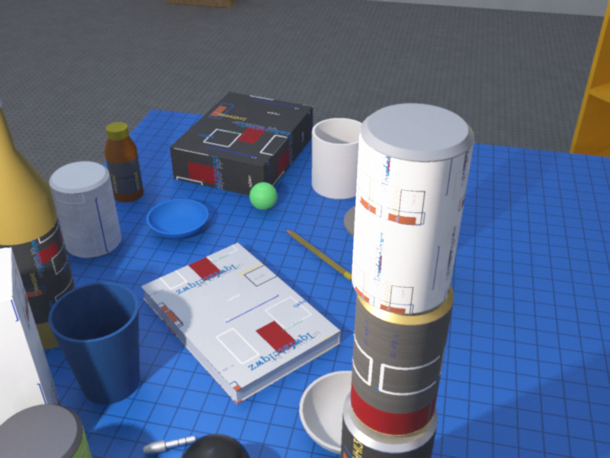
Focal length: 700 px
the ball @ (263, 196) z distance from camera (millimeters): 991
viewer distance to the book @ (240, 320) (millimeters): 801
estimated 3D distance, the can @ (409, 205) to the ball @ (263, 196) (millimeters): 605
farther from viewpoint the can @ (409, 205) vs the surface at (115, 190): surface at (115, 190)
